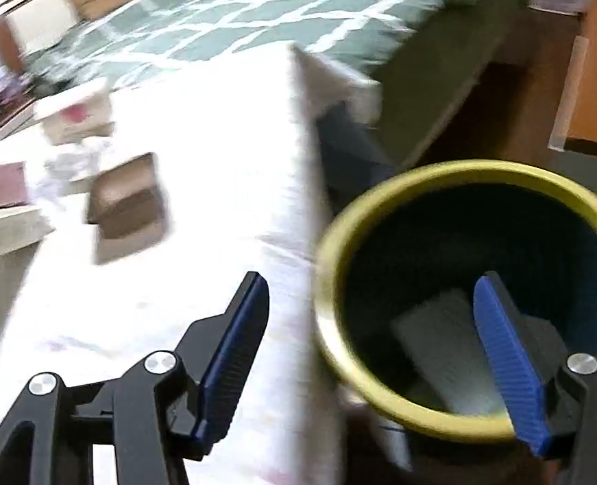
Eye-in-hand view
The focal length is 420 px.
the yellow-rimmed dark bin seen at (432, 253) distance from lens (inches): 15.1
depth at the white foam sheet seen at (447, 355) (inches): 16.4
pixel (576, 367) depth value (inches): 2.7
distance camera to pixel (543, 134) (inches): 55.9
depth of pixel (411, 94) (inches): 40.6
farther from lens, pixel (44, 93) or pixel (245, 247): pixel (44, 93)
